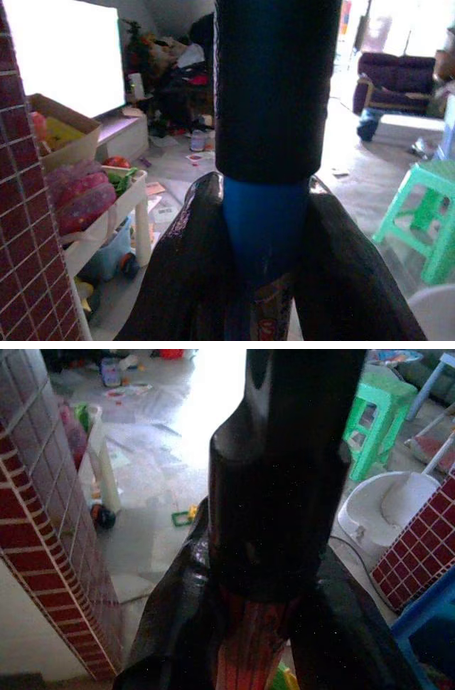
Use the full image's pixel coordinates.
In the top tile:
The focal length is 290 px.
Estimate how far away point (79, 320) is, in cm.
66.8
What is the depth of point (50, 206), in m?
0.53
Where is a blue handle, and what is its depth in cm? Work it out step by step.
Location: (266, 227)
Edges: (229, 233), (300, 236)
Span in the image = sqrt((300 - 229)**2 + (236 - 233)**2) = 71 px
Real span ~ 1.6 cm
Depth = focal length * real span / span in the image = 290 * 1.6 / 71 = 6.5 cm
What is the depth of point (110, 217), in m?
0.83
